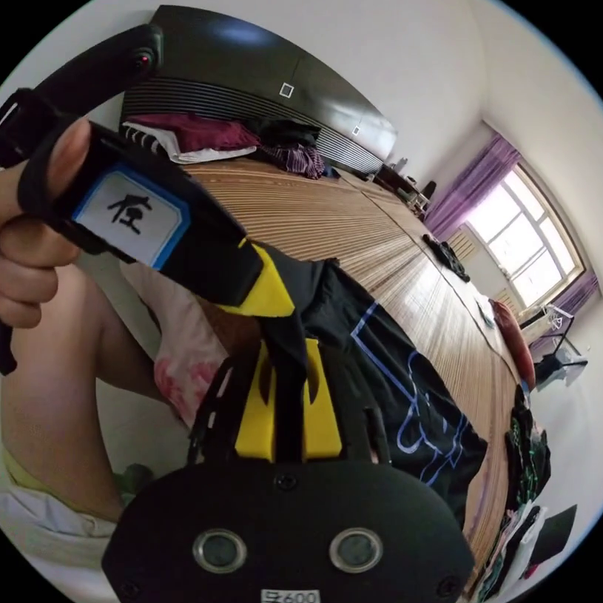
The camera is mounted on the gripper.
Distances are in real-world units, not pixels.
The spot at pixel 178,401 and the spot at pixel 123,457 sit about 629 mm from each other.
Judging by eye, the spot at pixel 450,411 is 419 mm from the camera.
Of the pair the spot at pixel 123,457 and the spot at pixel 178,401, the one farther out is the spot at pixel 123,457.
